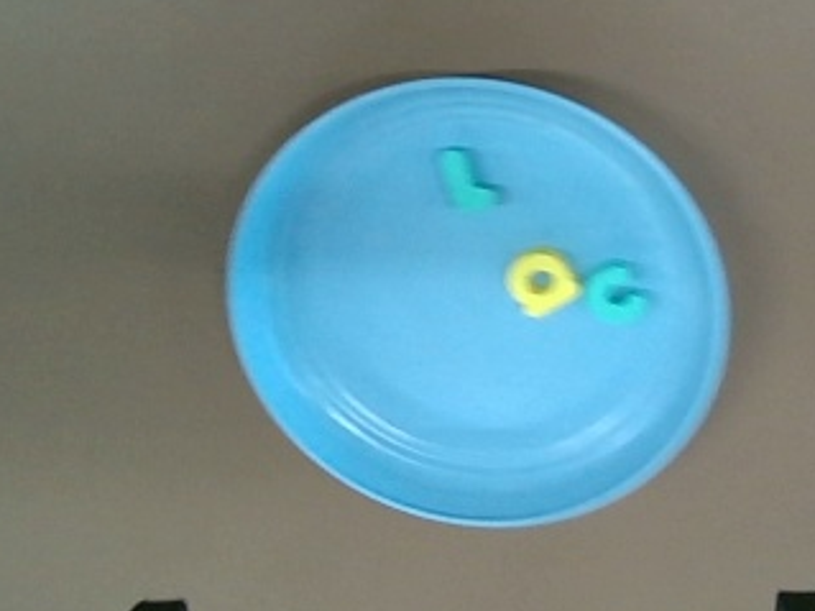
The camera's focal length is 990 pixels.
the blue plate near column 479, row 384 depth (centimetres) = 42.4
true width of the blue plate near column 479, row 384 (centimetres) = 19.7
